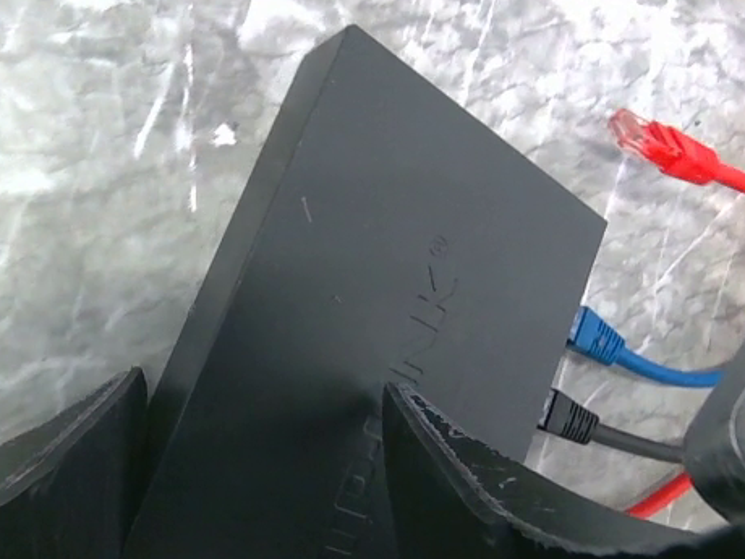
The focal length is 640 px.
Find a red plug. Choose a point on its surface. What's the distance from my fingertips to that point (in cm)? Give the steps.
Where the fingertips would meet: at (265, 395), depth ≈ 14.9 cm
Red plug: at (684, 157), depth ≈ 21.0 cm
Ahead = object depth - fingertip depth = 21.0 - 14.9 = 6.1 cm
Right of the fingertips ≈ 13.7 cm
Down from the fingertips ≈ -7.2 cm
Distance = √(ahead² + right² + down²) = √(6.1² + 13.7² + (-7.2)²) = 16.6 cm
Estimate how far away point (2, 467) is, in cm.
9.2
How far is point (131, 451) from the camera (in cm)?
13.5
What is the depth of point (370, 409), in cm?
15.4
